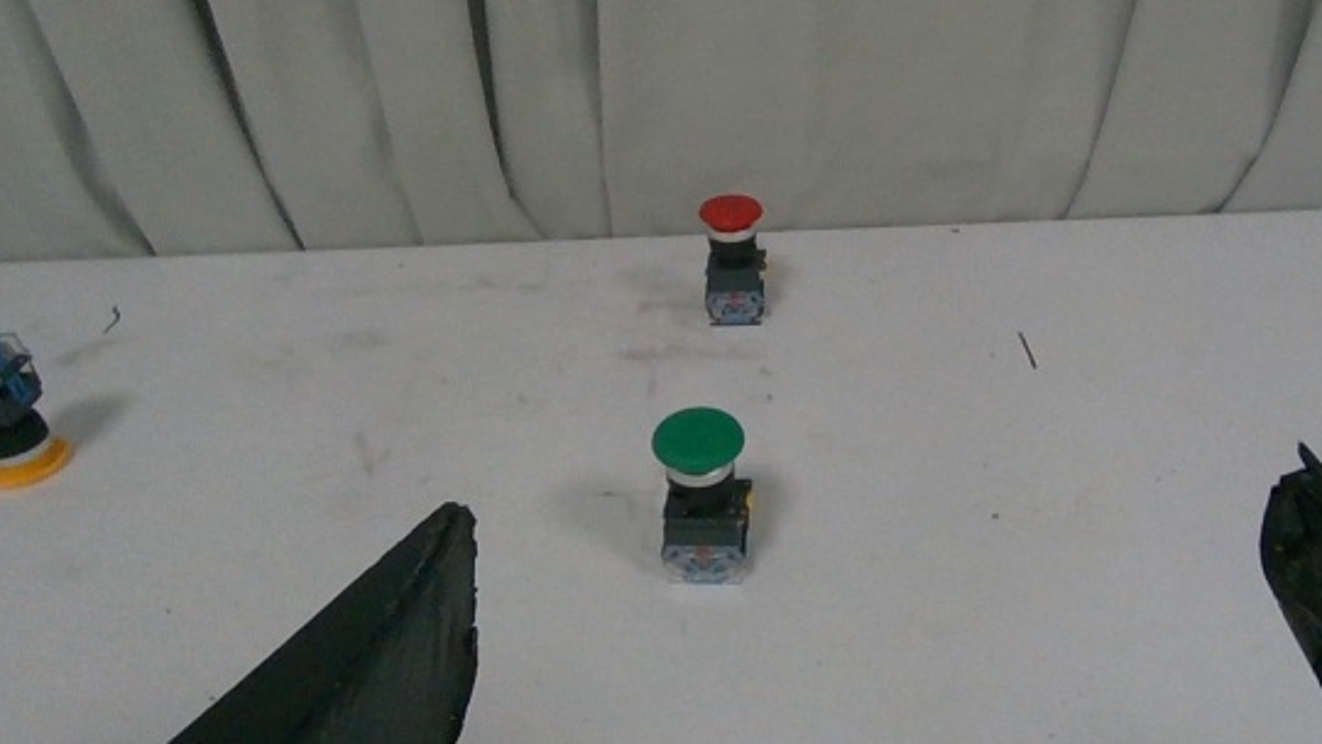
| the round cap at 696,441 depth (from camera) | 401 millimeters. |
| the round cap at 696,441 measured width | 37 millimeters. |
